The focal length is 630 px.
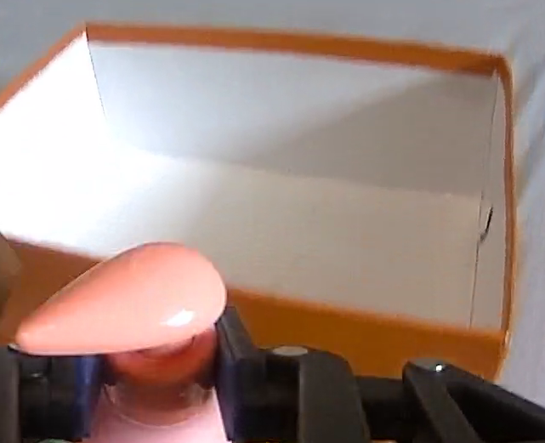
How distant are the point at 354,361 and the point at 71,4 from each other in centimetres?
67.5

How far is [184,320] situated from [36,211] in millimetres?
350

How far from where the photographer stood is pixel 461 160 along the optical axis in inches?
16.69

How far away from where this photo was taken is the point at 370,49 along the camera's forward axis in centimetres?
39.0

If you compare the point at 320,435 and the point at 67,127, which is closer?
the point at 320,435

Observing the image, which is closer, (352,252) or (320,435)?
(320,435)

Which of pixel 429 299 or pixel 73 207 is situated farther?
pixel 73 207

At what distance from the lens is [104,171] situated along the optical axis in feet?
1.60

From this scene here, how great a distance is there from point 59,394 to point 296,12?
0.65 m

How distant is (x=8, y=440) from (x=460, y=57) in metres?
0.36

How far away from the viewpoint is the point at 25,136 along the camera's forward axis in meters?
0.40

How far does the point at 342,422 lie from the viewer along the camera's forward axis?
0.08 m

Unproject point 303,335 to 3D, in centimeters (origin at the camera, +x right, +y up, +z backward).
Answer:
(1.2, -4.3, -24.1)

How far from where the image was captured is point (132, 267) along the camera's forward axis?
11.6 centimetres

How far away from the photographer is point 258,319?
0.792 feet

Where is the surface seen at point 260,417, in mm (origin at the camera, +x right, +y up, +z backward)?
(-1, -31, -99)

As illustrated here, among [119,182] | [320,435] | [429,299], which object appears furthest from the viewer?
[119,182]

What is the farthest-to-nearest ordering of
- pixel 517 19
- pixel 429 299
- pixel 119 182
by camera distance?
pixel 517 19, pixel 119 182, pixel 429 299

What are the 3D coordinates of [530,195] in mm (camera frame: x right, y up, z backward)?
(194, 16, -447)

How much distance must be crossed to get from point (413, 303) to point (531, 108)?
0.26 metres

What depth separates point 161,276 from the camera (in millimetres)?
114

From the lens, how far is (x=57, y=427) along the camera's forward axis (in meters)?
0.10

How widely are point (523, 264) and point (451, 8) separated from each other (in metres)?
0.40
